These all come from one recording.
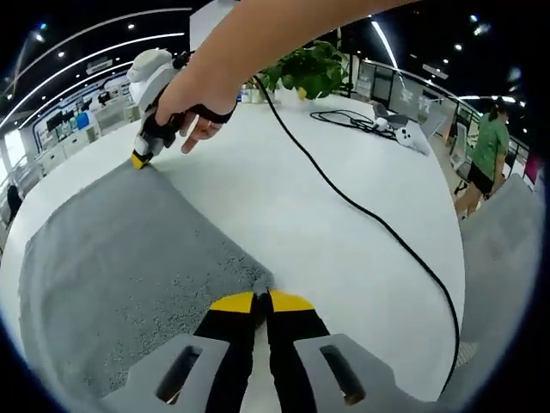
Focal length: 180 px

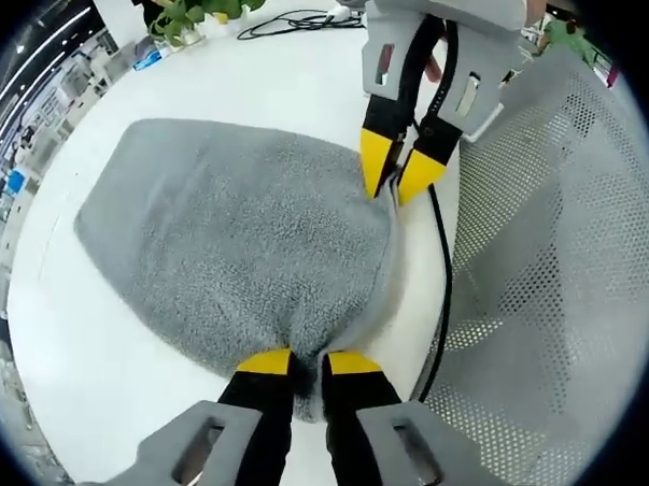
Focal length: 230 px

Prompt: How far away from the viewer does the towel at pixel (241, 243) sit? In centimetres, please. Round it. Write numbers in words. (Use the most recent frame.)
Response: fourteen centimetres

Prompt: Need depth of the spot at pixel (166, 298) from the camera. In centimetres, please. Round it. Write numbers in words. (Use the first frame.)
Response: ten centimetres

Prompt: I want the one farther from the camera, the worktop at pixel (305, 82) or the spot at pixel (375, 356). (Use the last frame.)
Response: the worktop at pixel (305, 82)

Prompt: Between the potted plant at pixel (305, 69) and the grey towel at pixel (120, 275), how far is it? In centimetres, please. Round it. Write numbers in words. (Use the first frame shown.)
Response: sixty-eight centimetres

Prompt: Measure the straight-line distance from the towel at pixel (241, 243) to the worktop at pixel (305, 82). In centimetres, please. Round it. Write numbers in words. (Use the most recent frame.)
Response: twenty-one centimetres

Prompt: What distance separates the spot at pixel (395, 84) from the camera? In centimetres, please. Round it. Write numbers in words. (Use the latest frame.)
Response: ten centimetres

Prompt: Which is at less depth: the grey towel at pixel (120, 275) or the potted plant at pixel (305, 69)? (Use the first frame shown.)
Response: the grey towel

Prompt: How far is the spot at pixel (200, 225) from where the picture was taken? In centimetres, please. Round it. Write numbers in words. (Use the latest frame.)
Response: fourteen centimetres

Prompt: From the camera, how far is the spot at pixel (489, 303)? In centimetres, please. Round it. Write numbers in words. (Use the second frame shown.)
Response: eleven centimetres

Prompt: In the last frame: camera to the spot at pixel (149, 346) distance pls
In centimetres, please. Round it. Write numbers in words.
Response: twelve centimetres

